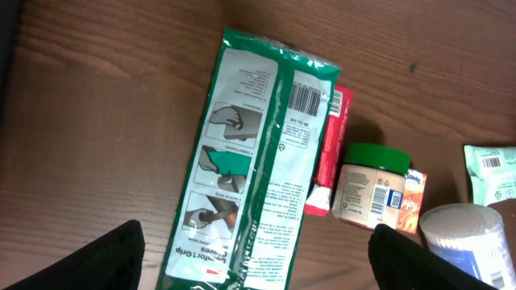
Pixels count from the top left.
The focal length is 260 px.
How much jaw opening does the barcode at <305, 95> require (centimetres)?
About 3.4 centimetres, judging by the image.

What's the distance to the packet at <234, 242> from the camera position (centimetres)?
Its depth is about 26.4 centimetres.

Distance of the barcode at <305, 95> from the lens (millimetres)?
Roughly 290 millimetres from the viewpoint.

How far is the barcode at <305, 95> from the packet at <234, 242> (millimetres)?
173 millimetres or so.

